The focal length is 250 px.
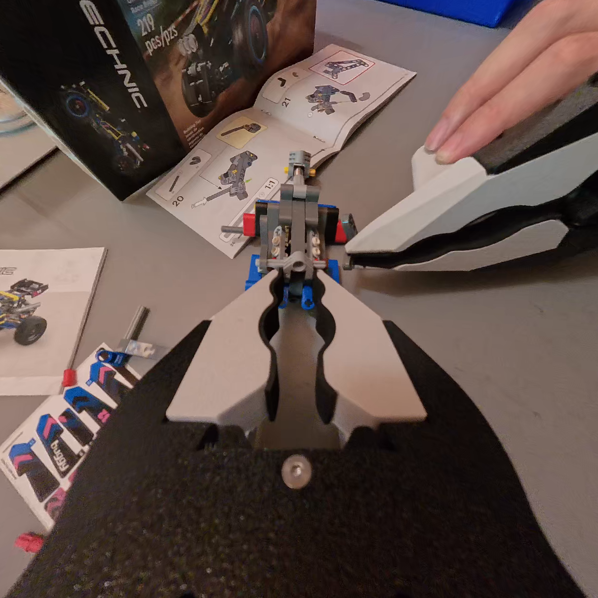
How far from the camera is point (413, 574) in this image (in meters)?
0.04

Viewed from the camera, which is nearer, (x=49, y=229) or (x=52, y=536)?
(x=52, y=536)

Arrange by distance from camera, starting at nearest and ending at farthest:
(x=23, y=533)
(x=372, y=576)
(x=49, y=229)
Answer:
1. (x=372, y=576)
2. (x=23, y=533)
3. (x=49, y=229)

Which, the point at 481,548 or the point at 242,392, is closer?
the point at 481,548

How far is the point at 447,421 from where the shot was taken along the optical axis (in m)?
0.06

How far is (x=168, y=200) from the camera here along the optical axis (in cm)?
20.6

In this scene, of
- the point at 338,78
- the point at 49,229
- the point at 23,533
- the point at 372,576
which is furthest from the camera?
the point at 338,78

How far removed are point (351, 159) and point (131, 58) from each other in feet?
0.53

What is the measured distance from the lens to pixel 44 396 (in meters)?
0.15

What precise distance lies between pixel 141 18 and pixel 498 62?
189 millimetres

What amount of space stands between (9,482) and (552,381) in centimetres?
30.7

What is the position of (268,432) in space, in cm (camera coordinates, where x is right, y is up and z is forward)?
(-1.7, -7.5, 14.1)

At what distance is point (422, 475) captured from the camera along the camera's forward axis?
0.162 feet

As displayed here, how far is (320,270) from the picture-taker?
0.432ft

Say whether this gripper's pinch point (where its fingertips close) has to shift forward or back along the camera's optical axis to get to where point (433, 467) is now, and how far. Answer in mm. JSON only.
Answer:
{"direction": "back", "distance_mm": 98}

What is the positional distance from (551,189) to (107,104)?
0.791 ft

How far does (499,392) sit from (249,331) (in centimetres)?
14.7

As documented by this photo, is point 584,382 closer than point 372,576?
No

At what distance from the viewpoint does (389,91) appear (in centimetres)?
23.9

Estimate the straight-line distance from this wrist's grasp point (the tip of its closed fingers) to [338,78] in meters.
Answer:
0.23

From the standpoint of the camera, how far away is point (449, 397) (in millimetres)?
69

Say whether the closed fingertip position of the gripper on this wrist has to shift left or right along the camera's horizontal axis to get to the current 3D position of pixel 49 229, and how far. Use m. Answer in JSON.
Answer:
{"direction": "left", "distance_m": 0.200}

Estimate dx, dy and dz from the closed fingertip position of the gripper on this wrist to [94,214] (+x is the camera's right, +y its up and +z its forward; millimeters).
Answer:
(-167, 55, 53)

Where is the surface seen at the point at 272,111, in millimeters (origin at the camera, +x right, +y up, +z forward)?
(-25, 178, 238)

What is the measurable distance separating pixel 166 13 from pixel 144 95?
0.150 ft

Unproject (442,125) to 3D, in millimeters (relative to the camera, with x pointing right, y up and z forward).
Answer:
(70, 85, 122)

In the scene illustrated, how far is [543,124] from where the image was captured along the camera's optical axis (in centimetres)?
8.6
